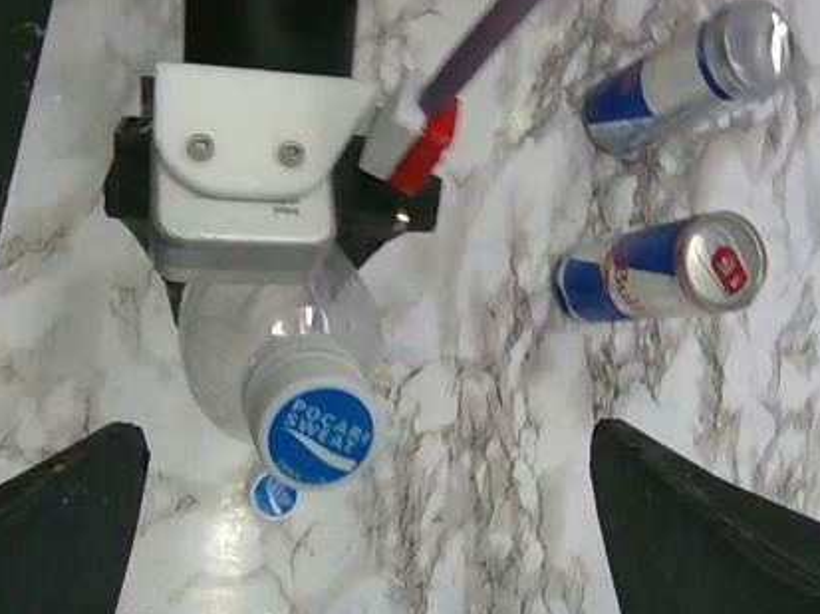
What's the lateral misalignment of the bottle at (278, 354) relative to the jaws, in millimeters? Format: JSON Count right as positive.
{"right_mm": -22}
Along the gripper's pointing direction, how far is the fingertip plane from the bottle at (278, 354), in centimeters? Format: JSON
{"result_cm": 3.8}
